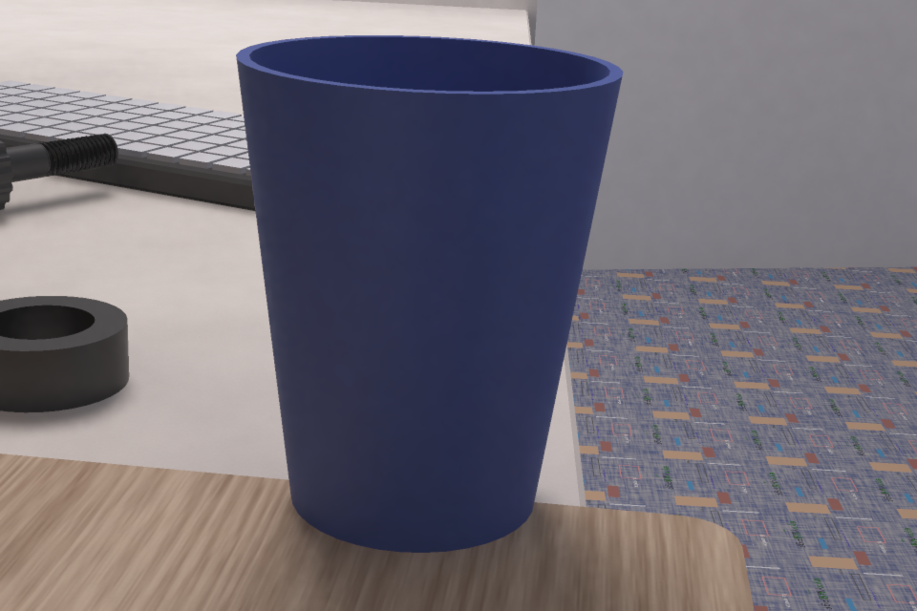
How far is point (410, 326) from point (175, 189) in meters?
0.367

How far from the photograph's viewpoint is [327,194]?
0.293 metres

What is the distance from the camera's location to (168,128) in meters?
0.713

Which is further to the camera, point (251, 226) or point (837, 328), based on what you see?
point (837, 328)

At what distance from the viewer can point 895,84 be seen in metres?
3.874

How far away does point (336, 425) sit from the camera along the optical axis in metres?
0.317

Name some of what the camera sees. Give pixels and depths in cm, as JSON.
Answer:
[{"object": "cup", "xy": [421, 270], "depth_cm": 29.5}]

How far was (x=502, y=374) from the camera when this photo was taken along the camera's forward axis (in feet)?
1.024

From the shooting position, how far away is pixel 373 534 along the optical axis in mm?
325

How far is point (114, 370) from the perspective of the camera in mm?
411

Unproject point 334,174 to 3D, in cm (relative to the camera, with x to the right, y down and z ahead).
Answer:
(-2.6, -2.8, 29.0)

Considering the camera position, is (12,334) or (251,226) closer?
(12,334)

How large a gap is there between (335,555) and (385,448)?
0.099ft

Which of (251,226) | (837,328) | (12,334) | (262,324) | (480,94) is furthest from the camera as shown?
(837,328)

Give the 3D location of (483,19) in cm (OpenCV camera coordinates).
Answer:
(2.6, -29.3, 140.4)

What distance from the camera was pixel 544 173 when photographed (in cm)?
29.5

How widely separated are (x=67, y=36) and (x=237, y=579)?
3.019 feet

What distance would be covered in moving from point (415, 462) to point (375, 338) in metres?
0.033
